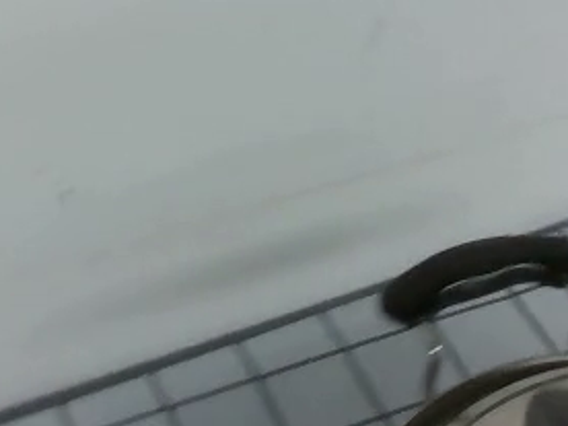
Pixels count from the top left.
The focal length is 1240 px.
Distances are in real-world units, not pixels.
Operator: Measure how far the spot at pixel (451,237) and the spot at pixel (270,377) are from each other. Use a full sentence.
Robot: The straight-line distance between the spot at pixel (451,237) and the spot at pixel (270,377) is 12.1 cm.
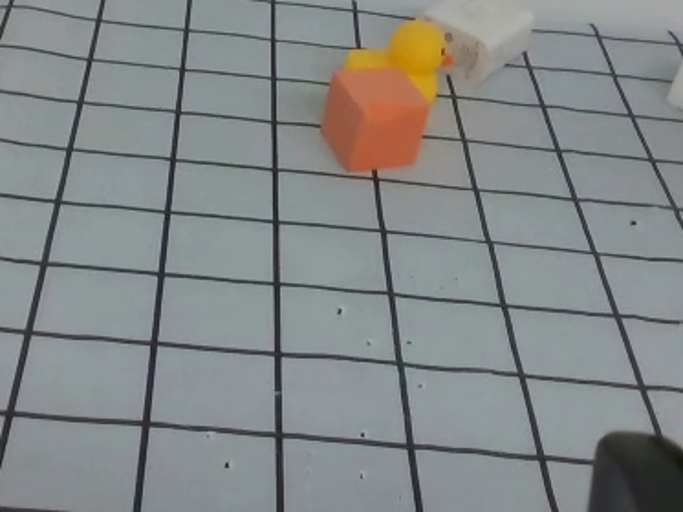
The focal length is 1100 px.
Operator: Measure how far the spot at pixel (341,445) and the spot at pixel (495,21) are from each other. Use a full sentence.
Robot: The straight-line distance between the spot at pixel (341,445) and the spot at pixel (495,21) is 29.2 cm.
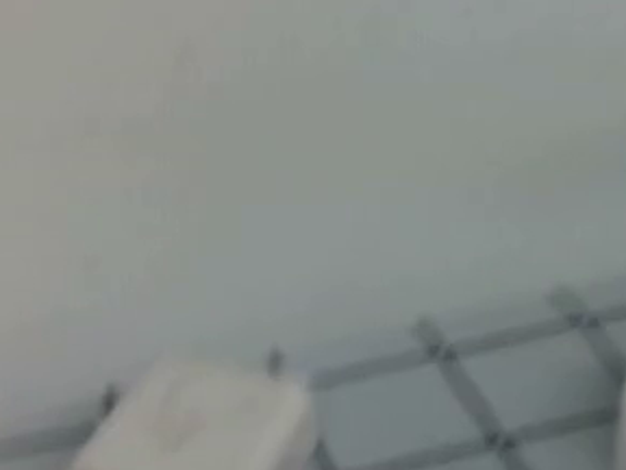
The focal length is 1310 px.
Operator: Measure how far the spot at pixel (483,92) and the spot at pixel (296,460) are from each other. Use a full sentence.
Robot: The straight-line distance between the spot at pixel (483,92) and the spot at pixel (296,460) is 12.8 cm.
